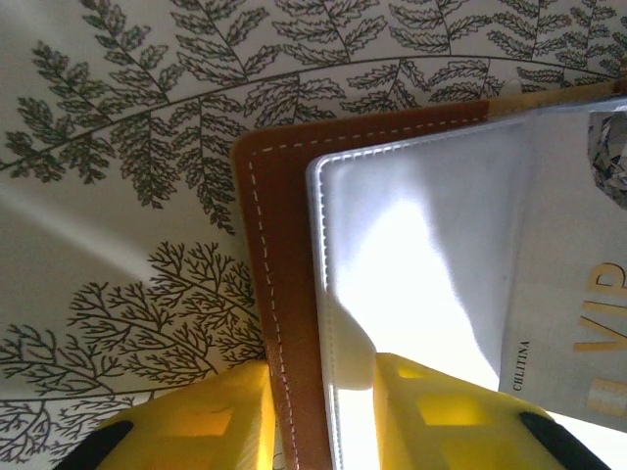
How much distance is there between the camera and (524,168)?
9.7cm

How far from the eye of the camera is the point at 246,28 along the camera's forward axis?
68 millimetres

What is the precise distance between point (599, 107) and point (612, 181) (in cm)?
1.8

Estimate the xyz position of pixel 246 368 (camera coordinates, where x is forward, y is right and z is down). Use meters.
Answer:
(0.084, -0.016, 0.029)

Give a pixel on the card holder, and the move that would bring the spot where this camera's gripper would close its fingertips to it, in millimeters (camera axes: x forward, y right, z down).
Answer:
(265, 225), offset (-15, -12, -36)

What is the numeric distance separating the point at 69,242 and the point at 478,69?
0.09 m

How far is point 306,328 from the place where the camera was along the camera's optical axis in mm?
89

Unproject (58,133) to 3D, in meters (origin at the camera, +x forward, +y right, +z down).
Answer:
(0.063, -0.043, -0.017)

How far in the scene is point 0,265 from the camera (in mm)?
66

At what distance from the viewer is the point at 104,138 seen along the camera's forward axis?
0.216 feet

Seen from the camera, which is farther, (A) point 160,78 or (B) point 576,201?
(B) point 576,201

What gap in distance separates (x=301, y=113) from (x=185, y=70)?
0.90 inches

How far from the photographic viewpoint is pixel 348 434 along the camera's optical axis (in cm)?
10.4

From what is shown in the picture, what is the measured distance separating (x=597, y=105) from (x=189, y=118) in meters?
0.09

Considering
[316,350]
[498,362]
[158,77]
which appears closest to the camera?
[158,77]

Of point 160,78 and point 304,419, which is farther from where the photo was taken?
point 304,419

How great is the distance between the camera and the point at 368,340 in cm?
9.5

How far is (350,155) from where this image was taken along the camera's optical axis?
7.8 cm
